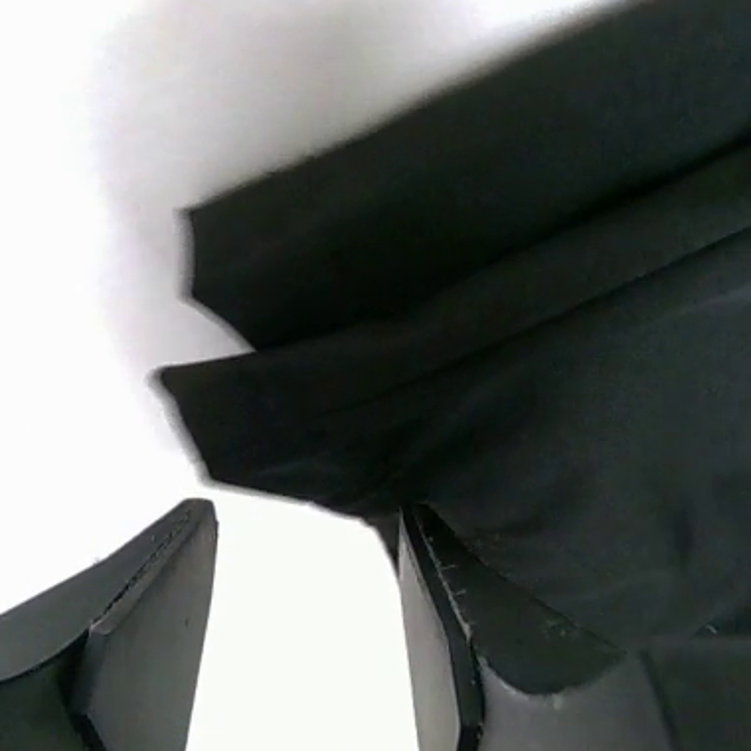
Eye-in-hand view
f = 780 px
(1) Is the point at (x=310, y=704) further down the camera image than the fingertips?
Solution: Yes.
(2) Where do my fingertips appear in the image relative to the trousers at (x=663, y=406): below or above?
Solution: The fingertips appear below the trousers at (x=663, y=406) in the image.
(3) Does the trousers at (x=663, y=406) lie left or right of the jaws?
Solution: Right, that's it.
